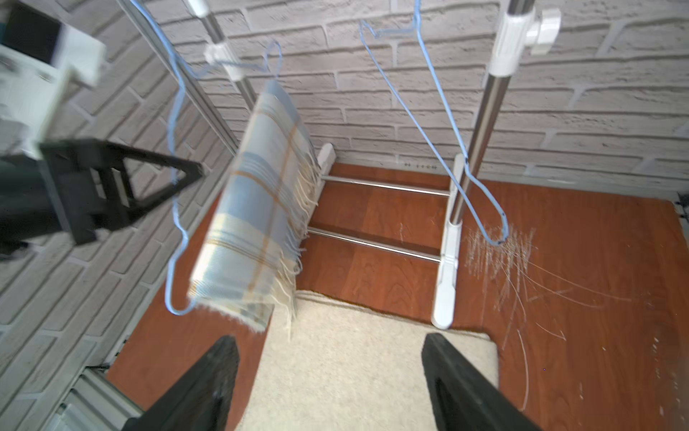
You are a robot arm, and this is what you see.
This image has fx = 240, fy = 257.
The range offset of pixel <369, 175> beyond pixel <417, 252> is 7.5 inches.
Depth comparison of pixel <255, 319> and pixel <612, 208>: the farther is pixel <612, 208>.
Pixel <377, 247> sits 21.9 inches from the camera.
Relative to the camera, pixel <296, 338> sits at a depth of 20.5 inches.
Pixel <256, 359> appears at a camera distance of 20.8 inches.
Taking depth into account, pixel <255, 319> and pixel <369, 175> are 18.8 inches apart.
